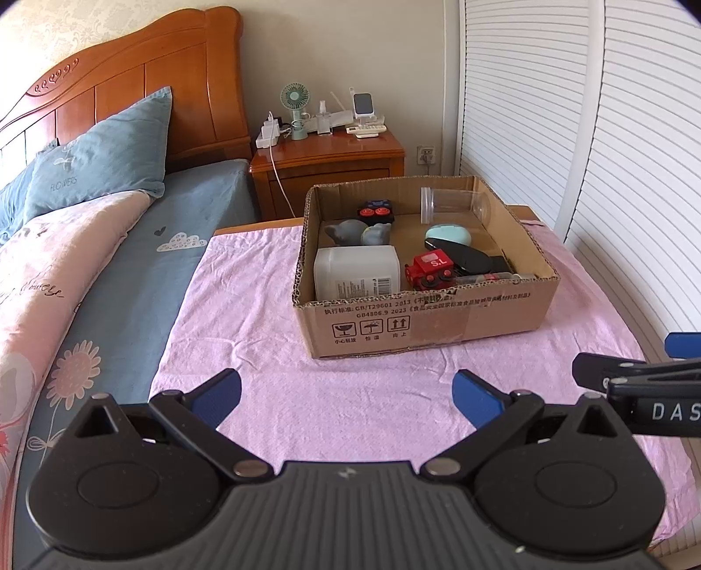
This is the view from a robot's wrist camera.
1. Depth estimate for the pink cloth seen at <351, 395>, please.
28.4 cm
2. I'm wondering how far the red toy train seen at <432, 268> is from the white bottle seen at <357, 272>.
8.4 cm
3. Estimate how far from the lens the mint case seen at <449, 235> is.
38.2 cm
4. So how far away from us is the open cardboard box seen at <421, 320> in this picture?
28.1 cm
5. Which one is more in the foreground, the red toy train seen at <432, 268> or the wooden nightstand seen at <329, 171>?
The red toy train
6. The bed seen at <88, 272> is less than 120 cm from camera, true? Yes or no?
Yes
